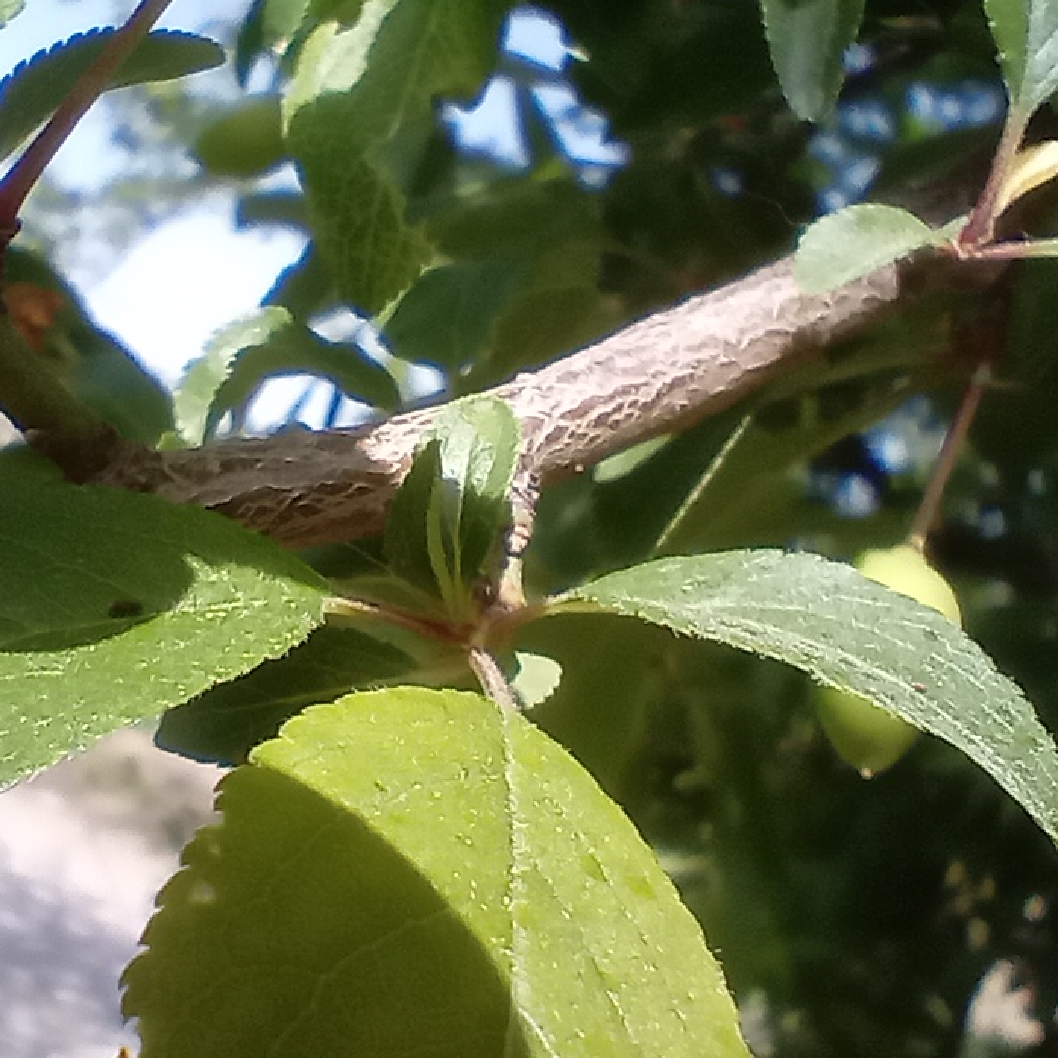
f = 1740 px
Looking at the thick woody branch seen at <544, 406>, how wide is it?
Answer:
0.004 m.
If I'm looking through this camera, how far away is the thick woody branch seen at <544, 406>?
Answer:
0.068 m.
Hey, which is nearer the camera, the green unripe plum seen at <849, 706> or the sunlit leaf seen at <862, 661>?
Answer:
The sunlit leaf.
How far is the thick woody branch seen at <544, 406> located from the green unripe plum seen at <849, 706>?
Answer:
0.019 m.
